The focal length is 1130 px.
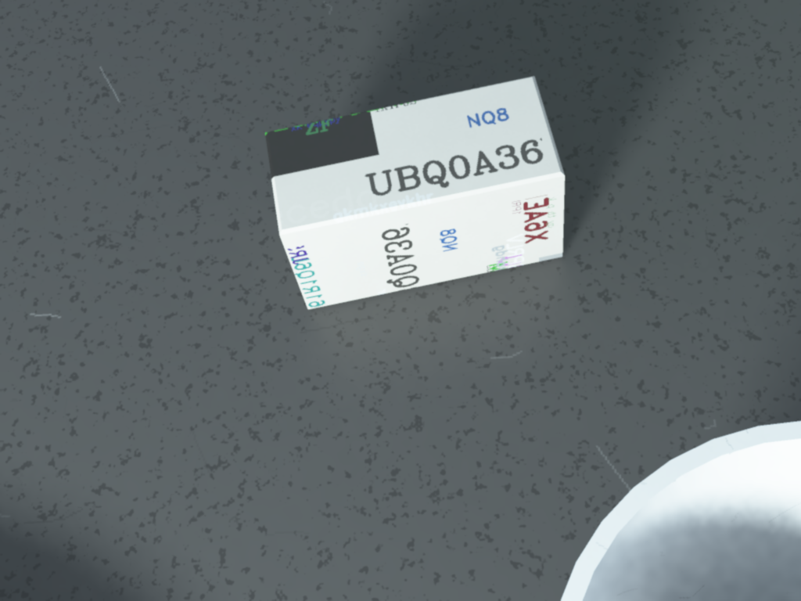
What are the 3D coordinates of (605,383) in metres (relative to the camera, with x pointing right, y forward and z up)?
(0.052, 0.288, -0.021)

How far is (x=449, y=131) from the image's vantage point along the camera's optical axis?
28.2 centimetres

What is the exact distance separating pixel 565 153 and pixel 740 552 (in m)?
0.14

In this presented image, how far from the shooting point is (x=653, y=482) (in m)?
0.18

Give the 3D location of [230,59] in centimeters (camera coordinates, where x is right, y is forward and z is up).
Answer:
(-5.3, 35.4, 7.5)

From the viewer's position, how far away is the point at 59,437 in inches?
11.73

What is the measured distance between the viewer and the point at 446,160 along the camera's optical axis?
0.913 ft

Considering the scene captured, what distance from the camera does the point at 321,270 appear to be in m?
0.29

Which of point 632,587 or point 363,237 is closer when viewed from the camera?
point 632,587

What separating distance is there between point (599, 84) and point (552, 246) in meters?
0.06

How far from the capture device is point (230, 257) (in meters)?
0.32

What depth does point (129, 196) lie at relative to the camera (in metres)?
0.33

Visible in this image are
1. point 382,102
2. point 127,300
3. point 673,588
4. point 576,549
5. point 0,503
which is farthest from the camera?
point 382,102

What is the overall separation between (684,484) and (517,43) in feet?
0.64

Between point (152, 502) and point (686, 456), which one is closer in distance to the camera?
point (686, 456)

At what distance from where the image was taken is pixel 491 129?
0.28m

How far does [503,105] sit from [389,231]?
0.04 metres
